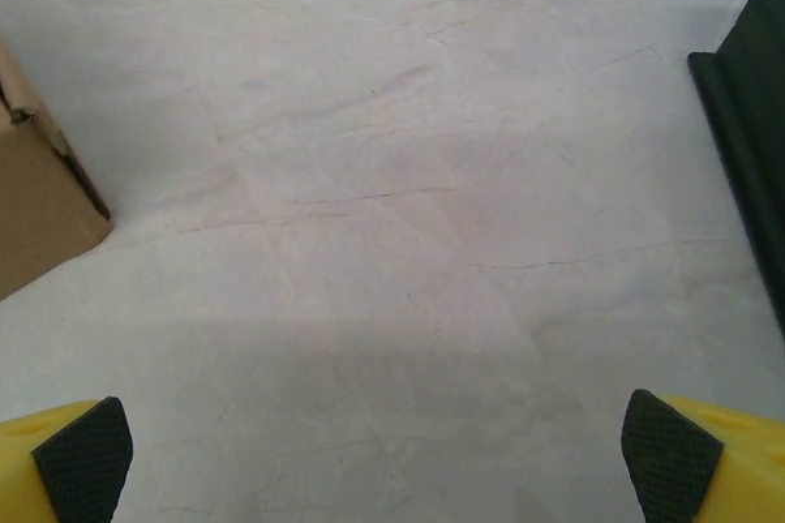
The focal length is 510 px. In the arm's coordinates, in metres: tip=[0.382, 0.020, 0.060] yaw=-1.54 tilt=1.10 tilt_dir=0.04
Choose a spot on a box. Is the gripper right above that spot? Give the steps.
Box: at (30, 210)
Going straight down, the gripper lands at: (381, 481)
Gap right in the image ≈ -0.105 m
Gap up in the image ≈ 0.071 m
Image right, in the arm's axes = (cos(yaw), sin(yaw)) = (cos(-1.54), sin(-1.54)) = (0.031, -1.000)
Image up, in the arm's axes = (-sin(yaw), cos(yaw)) = (1.000, 0.031)
Move = gap right × image right + gap up × image up = -0.105 × (0.031, -1.000) + 0.071 × (1.000, 0.031) = (0.068, 0.107) m
Goal = tip + move = (0.382, 0.020) + (0.068, 0.107) = (0.450, 0.127) m
Length of the move = √(0.068² + 0.107²) = 0.127 m
Lined up (within 0.02 m)? 0.127 ≥ 0.02, so no
